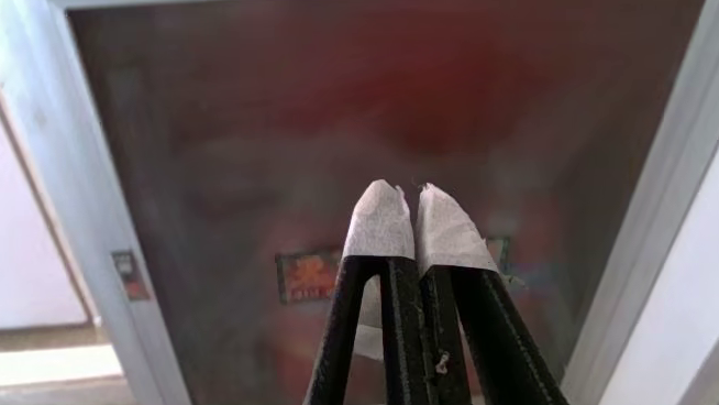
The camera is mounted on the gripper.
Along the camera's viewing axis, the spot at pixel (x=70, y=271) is 113.5cm out.
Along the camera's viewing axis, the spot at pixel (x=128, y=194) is 73.1cm out.
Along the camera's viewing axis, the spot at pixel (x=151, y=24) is 60.4cm out.
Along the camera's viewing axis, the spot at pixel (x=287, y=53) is 63.6cm out.
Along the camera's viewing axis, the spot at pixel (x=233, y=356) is 94.6cm out.
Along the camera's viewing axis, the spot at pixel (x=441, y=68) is 66.4cm out.
